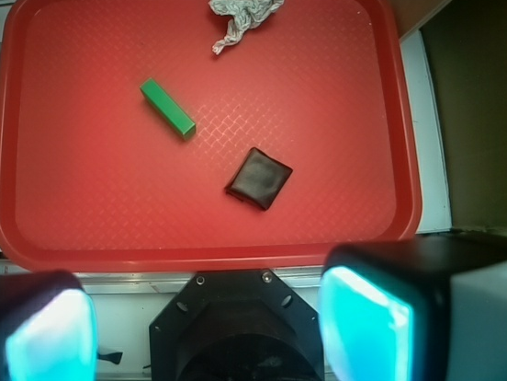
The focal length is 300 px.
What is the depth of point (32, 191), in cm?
29.3
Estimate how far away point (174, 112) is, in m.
0.285
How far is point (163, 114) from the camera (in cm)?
28.9
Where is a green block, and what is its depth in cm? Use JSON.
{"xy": [167, 109], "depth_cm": 28.5}
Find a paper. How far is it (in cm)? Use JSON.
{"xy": [244, 11], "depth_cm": 30.4}
